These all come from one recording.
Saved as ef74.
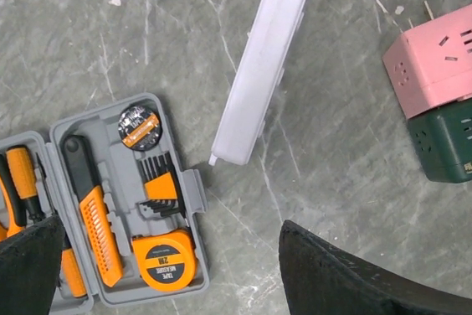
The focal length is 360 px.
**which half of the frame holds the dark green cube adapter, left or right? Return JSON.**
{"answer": "right"}

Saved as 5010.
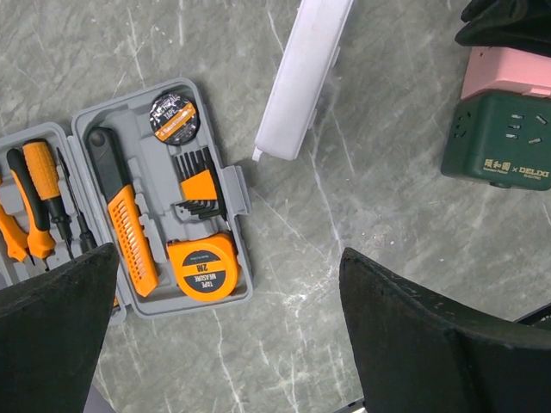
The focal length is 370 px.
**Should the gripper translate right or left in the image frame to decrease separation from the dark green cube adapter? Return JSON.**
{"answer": "right"}

